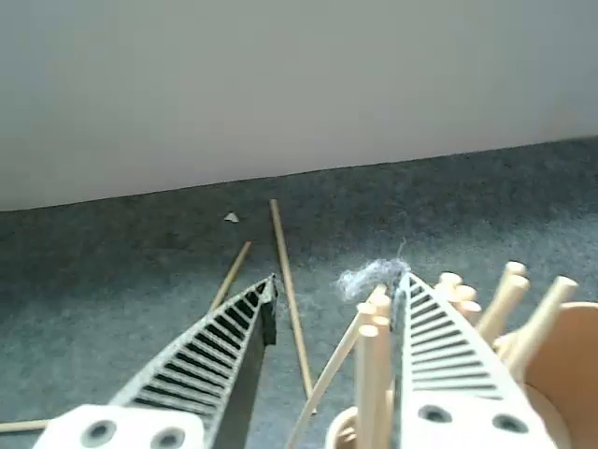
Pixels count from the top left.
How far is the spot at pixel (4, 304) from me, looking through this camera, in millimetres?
Maybe 344 mm.
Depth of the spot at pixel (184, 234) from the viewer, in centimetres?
39.4 cm, roughly.
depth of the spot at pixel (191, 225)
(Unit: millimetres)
Estimated at 400 mm.
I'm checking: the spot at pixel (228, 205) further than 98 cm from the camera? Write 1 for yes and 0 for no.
0
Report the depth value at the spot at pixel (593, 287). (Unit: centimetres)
About 38.9 cm.
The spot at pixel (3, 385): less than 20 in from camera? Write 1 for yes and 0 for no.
1
